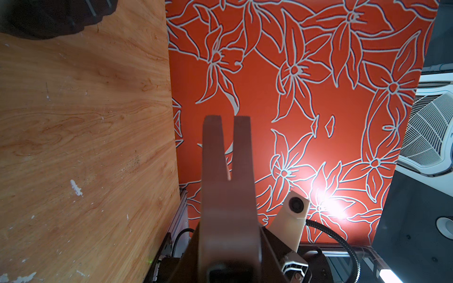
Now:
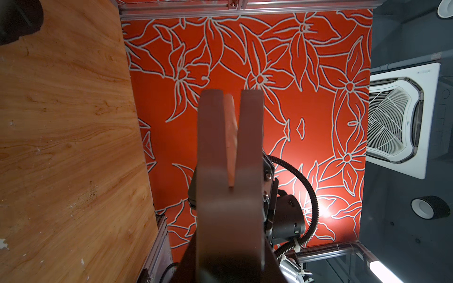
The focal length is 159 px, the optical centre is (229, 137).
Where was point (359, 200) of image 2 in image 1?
[380, 208]
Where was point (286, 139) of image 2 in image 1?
[312, 135]
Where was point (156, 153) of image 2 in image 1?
[184, 132]
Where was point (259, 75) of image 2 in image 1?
[294, 65]
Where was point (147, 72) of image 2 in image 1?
[183, 53]
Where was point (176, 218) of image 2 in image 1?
[195, 194]
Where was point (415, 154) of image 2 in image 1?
[452, 169]
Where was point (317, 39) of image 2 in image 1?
[364, 31]
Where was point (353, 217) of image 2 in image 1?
[370, 223]
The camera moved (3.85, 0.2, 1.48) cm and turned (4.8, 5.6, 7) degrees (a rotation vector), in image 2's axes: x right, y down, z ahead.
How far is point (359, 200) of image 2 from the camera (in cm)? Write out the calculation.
Same point in image 1: (380, 208)
Lens distortion: small
Without the rotation = (380, 208) rotated by (-4.8, -5.6, -7) degrees = (365, 200)
Parallax in x = 365 - 359 = 6 px, too small to triangulate
Depth by eye ≈ 76.4 cm
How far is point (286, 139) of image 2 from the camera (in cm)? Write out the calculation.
Same point in image 1: (312, 135)
Lens distortion: small
Without the rotation = (312, 135) rotated by (-4.8, -5.6, -7) degrees = (293, 139)
Parallax in x = 293 - 286 = 7 px, too small to triangulate
Depth by eye ≈ 67.9 cm
